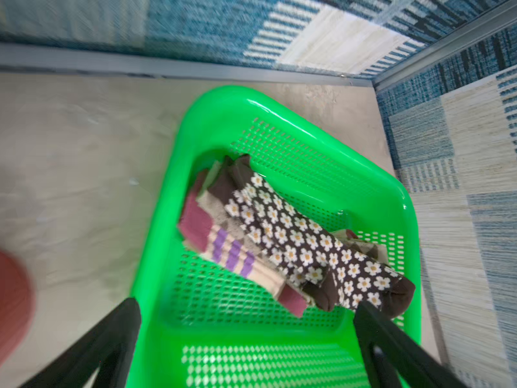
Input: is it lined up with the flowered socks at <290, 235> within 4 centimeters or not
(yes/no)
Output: No
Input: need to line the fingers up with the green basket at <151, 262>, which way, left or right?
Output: left
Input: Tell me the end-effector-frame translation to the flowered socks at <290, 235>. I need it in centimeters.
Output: right: 4.1, down: 7.2, forward: 14.1
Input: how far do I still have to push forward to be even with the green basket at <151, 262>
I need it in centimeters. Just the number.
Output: 6.2
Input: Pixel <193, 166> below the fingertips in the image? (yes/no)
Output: No
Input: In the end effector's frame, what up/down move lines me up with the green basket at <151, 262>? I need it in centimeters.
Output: down: 3.4
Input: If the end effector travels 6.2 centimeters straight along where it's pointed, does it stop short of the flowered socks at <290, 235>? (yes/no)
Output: Yes
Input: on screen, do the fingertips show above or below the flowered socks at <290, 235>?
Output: Below
